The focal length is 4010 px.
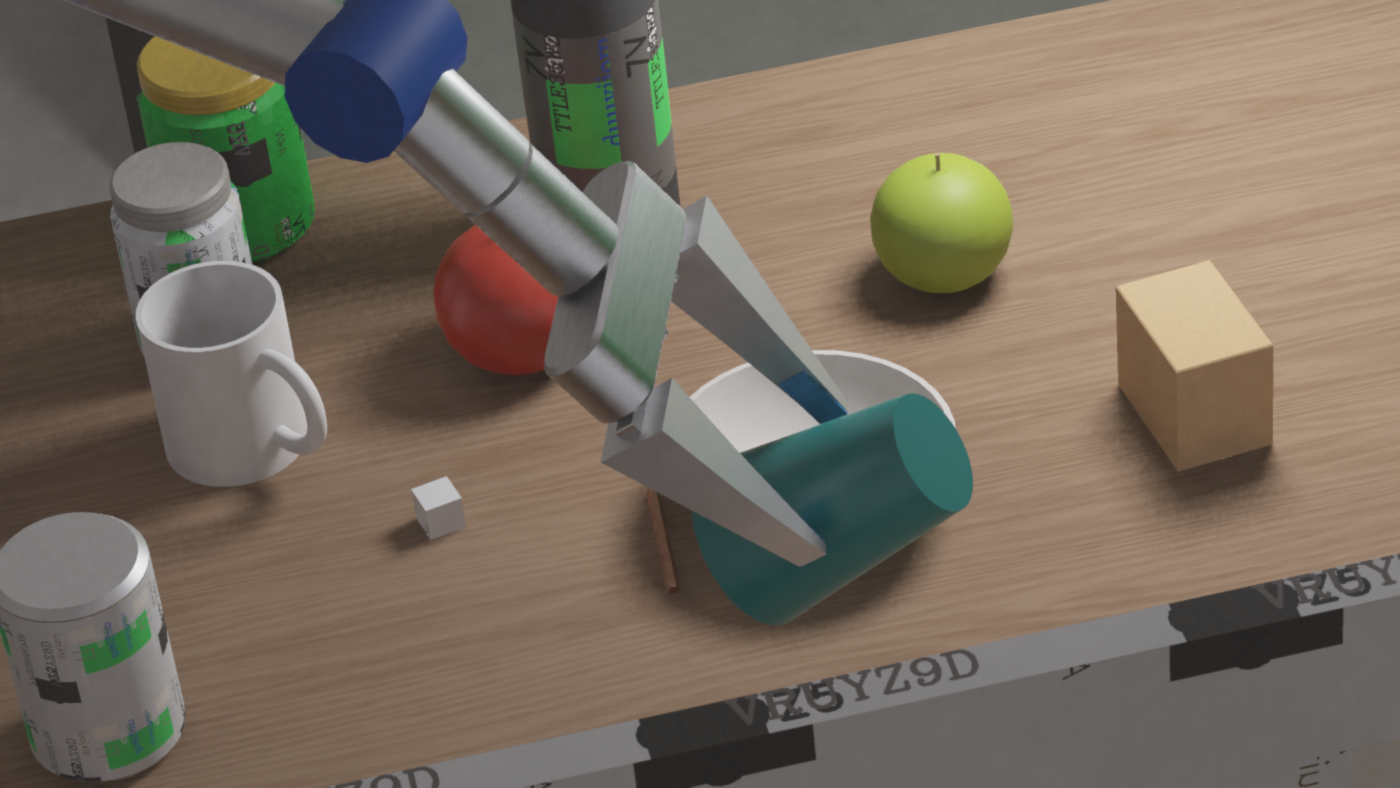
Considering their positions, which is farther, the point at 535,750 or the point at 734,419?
the point at 734,419

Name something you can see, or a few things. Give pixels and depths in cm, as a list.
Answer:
- mug (226, 375): 198.3 cm
- box (1195, 365): 193.5 cm

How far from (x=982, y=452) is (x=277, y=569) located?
35.4cm

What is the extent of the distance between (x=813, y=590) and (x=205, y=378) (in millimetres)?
377

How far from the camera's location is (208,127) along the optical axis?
2107 mm

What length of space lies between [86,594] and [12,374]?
33.7 centimetres

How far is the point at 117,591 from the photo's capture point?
1807 millimetres

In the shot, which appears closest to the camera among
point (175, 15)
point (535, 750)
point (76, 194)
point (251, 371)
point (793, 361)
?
point (535, 750)

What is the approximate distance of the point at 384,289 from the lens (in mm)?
2144

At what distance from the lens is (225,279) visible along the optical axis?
2.032 meters

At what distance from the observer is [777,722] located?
4.383 feet

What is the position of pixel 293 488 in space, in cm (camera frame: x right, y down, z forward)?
(-20.5, 4.8, 202.2)

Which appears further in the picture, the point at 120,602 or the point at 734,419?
the point at 734,419

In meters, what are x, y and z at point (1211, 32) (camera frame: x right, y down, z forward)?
(0.289, -0.204, 2.264)

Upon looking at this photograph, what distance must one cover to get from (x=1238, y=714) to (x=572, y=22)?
769 millimetres

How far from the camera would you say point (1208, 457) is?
197.3 centimetres

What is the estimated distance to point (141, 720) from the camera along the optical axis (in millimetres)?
1850

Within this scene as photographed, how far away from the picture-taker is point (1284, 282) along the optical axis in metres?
2.083
